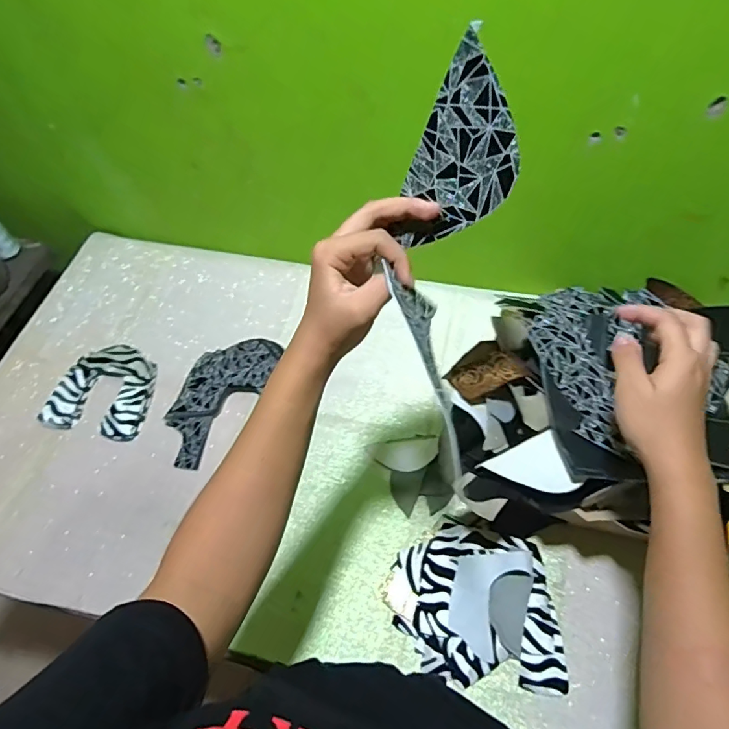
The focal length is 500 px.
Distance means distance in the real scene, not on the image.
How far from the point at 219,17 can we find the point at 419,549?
0.689 meters

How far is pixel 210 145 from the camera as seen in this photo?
2.539 ft

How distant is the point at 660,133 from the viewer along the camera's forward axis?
1.832 feet

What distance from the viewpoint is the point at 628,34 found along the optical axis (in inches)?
19.54

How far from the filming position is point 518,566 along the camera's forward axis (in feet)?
1.813

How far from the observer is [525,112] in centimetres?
60.1

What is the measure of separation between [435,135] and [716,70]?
1.168ft

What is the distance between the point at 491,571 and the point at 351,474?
213mm

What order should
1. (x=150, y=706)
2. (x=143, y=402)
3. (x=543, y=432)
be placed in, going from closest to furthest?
(x=150, y=706), (x=543, y=432), (x=143, y=402)

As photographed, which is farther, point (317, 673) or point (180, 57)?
point (180, 57)

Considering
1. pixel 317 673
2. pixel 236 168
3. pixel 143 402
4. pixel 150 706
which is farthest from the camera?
pixel 236 168

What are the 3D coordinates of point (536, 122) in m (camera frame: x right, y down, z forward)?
(0.202, -0.283, 0.606)

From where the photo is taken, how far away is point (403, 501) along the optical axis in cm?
63.4

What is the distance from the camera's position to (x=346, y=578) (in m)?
0.587

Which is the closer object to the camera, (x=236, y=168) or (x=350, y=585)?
(x=350, y=585)

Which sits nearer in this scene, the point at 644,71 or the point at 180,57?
the point at 644,71

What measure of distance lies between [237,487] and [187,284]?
607mm

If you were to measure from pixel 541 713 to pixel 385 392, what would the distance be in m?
0.428

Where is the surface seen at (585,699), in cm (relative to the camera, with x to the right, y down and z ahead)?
(23.3, 35.3, 49.8)

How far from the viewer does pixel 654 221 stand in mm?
647

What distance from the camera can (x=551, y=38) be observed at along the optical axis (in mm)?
529

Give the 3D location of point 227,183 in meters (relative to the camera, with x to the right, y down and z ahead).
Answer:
(-0.222, -0.290, 0.830)

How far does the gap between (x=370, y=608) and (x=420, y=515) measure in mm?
127
